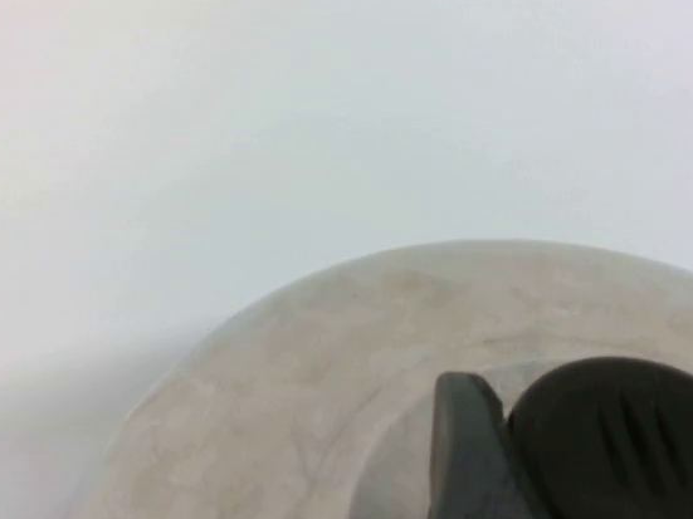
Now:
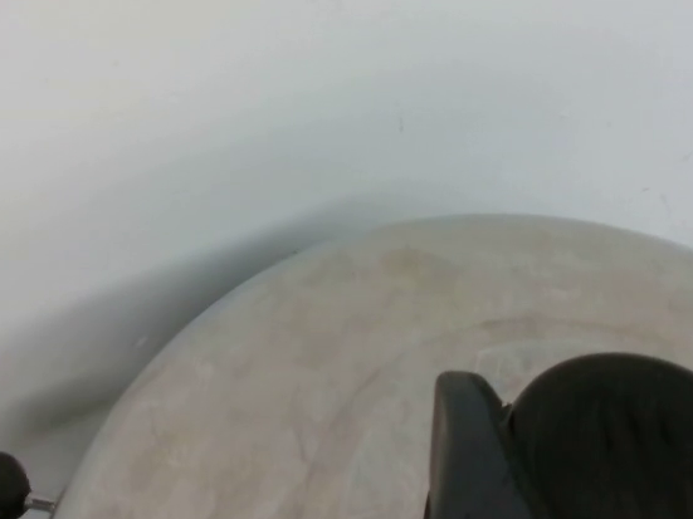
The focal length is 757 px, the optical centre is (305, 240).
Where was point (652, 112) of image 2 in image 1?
out of view
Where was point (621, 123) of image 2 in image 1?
out of view
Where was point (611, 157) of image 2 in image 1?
out of view
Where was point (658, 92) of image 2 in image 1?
out of view
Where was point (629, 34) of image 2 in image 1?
out of view
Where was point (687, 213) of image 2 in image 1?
out of view
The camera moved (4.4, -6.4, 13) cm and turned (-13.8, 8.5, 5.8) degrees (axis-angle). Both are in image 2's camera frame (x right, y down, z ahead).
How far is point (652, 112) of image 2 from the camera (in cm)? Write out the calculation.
In image 1: out of view, so can't triangulate
Depth ≈ 34.3 cm
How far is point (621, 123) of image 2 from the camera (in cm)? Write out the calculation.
In image 1: out of view, so can't triangulate
Depth ≈ 33.7 cm
